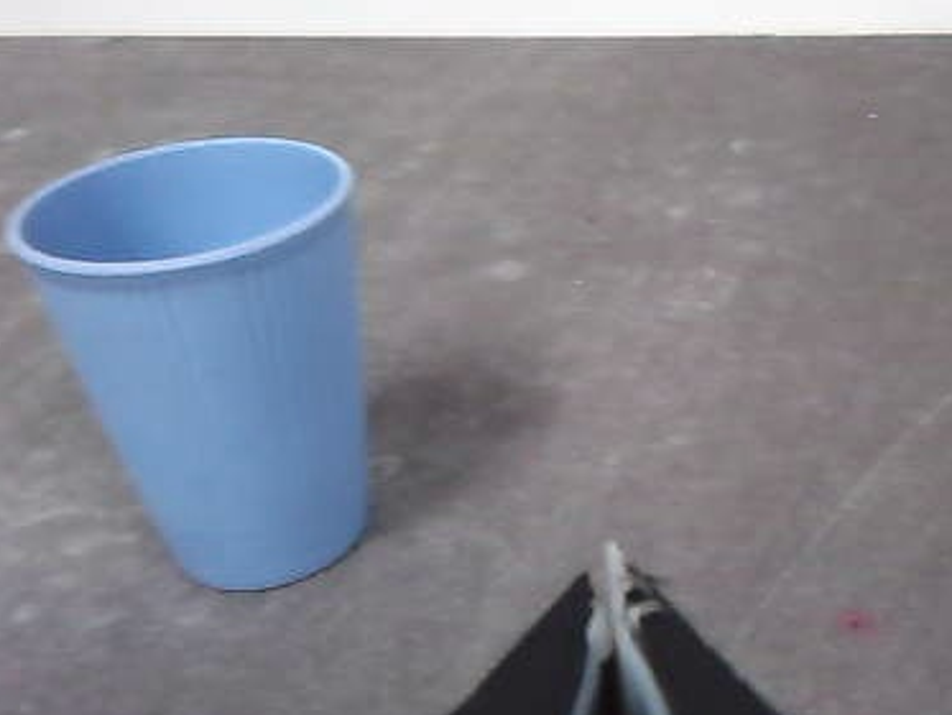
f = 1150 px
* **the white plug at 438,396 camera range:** not found
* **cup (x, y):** 215,353
